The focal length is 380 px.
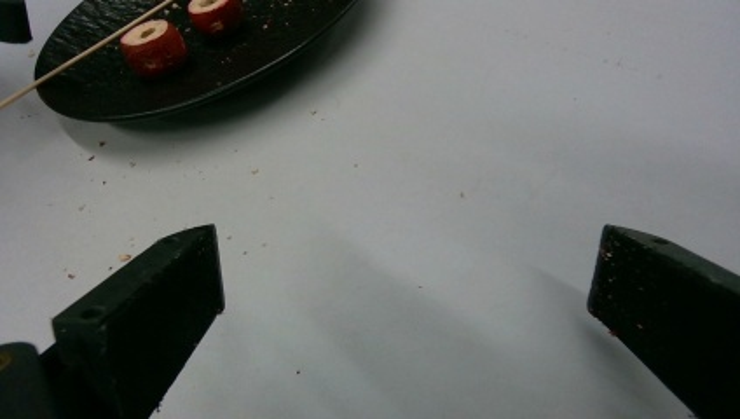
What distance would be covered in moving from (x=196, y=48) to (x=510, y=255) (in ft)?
0.673

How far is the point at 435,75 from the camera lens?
173mm

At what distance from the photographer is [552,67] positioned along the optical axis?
0.524ft

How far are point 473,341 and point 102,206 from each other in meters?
0.169

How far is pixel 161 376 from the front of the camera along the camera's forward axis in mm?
62

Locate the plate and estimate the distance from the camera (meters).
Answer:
[105, 86], 0.204 meters

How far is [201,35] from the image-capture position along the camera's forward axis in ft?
0.733

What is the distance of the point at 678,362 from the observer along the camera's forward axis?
66 millimetres

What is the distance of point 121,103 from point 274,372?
0.153 m

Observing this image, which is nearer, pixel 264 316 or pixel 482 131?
pixel 264 316

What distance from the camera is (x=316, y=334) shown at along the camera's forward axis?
11.6 centimetres

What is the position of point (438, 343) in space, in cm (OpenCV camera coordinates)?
(2.0, 3.8, 10.7)

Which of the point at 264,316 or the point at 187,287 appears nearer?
the point at 187,287

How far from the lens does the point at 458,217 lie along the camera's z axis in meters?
0.129

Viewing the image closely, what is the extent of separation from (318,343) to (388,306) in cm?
2.4

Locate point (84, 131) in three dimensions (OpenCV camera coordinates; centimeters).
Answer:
(-15.9, -4.3, 21.0)

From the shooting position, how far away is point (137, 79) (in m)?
0.206

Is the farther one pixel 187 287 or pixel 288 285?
pixel 288 285
